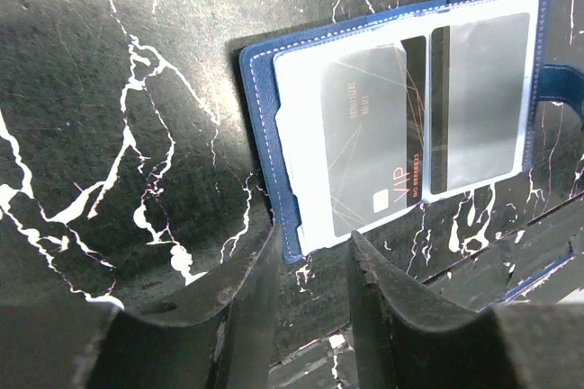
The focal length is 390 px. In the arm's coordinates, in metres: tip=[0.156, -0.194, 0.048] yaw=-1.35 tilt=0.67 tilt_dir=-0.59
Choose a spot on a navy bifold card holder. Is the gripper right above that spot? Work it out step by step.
Navy bifold card holder: pixel (394, 92)
Spot straight below the gripper: (281, 204)
Gap right in the picture ≈ 0.055 m
Gap up in the picture ≈ 0.044 m
Picture right, in the arm's axes = (cos(yaw), sin(yaw)) = (cos(-1.35), sin(-1.35)) = (0.219, -0.976)
Picture up, in the arm's axes = (-sin(yaw), cos(yaw)) = (0.976, 0.219)
Move = gap right × picture right + gap up × picture up = 0.055 × (0.219, -0.976) + 0.044 × (0.976, 0.219) = (0.055, -0.044) m
New position = tip + move = (0.156, -0.194) + (0.055, -0.044) = (0.211, -0.238) m
Length of the move = √(0.055² + (-0.044)²) = 0.070 m
Lined up (within 0.02 m)? 0.070 ≥ 0.02, so no
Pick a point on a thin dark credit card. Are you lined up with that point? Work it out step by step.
Thin dark credit card: pixel (372, 81)
Spot straight below the gripper: (281, 204)
Gap right in the picture ≈ 0.042 m
Gap up in the picture ≈ 0.050 m
Picture right, in the arm's axes = (cos(yaw), sin(yaw)) = (cos(-1.35), sin(-1.35)) = (0.219, -0.976)
Picture up, in the arm's axes = (-sin(yaw), cos(yaw)) = (0.976, 0.219)
Move = gap right × picture right + gap up × picture up = 0.042 × (0.219, -0.976) + 0.050 × (0.976, 0.219) = (0.058, -0.030) m
New position = tip + move = (0.156, -0.194) + (0.058, -0.030) = (0.214, -0.224) m
Length of the move = √(0.058² + (-0.030)²) = 0.065 m
Lined up (within 0.02 m)? 0.065 ≥ 0.02, so no
